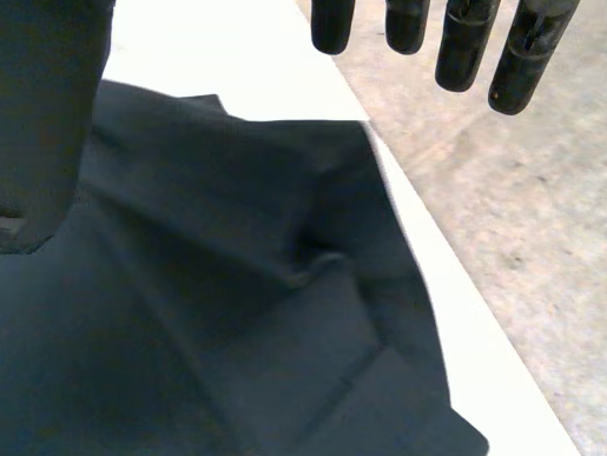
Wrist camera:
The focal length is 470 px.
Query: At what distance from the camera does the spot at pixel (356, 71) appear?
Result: 79.5 centimetres
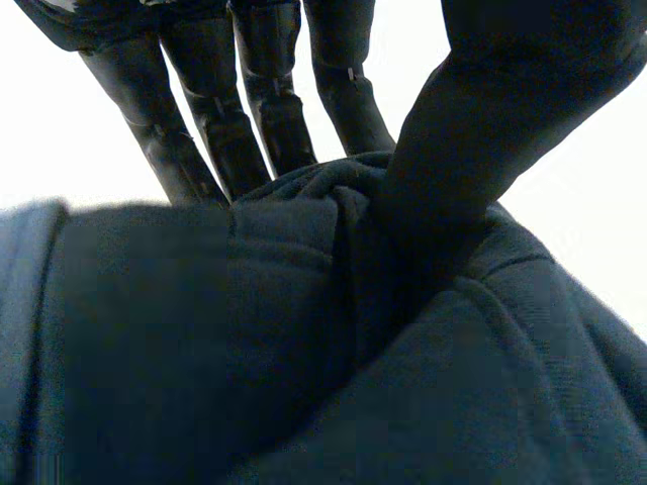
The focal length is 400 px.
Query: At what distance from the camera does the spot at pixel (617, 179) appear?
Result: 81.4 centimetres
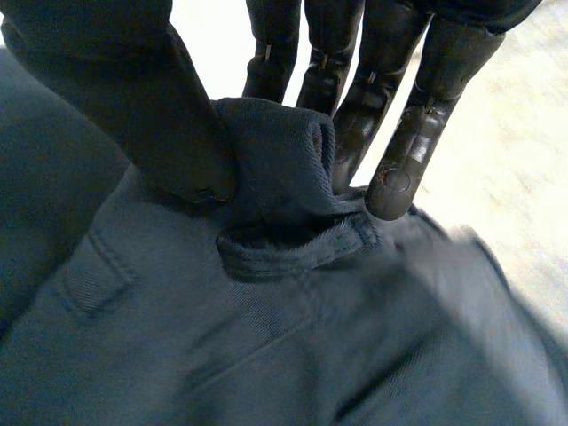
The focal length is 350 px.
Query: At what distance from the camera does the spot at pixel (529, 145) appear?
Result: 61.1 centimetres
